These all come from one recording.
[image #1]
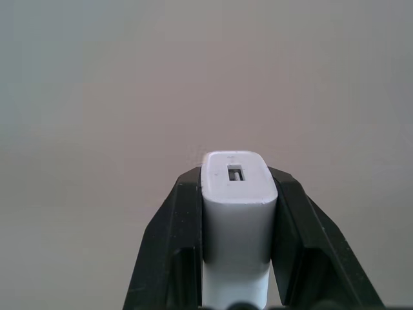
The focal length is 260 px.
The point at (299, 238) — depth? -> ~6.2 cm.
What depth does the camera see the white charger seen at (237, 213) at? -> ~7.1 cm.
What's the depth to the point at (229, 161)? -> ~9.1 cm.
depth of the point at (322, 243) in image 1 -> ~6.1 cm.
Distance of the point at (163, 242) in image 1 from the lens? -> ~6.2 cm.
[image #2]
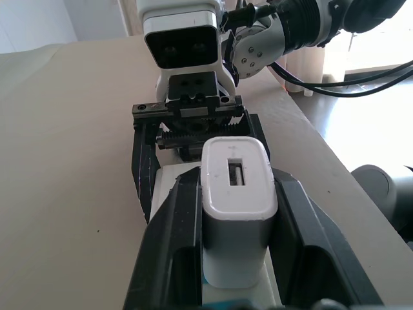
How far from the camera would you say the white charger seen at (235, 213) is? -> ~7.1 cm.
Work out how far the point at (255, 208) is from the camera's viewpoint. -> ~7.2 cm.
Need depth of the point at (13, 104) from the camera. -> ~35.0 cm.
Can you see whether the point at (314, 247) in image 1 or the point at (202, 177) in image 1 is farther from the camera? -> The point at (202, 177) in image 1.
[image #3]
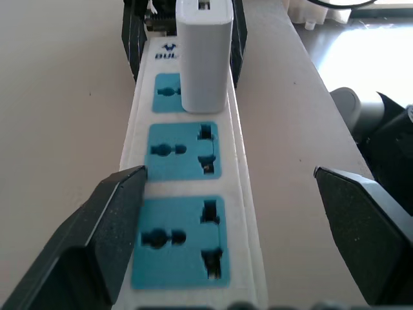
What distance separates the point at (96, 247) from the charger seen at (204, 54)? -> ~8.1 cm.
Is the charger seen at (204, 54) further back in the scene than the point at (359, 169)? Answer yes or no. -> No.
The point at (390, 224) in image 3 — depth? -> ~6.2 cm.
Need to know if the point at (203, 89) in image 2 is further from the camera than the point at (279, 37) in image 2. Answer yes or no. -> No.
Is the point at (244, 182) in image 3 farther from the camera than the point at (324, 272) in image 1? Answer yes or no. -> Yes.
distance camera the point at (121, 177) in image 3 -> ~8.4 cm.
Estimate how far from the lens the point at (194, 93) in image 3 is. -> ~11.9 cm.
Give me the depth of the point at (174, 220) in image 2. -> ~6.7 cm.
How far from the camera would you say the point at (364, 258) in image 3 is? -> ~7.1 cm.
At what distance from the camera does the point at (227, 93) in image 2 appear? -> ~19.0 cm.
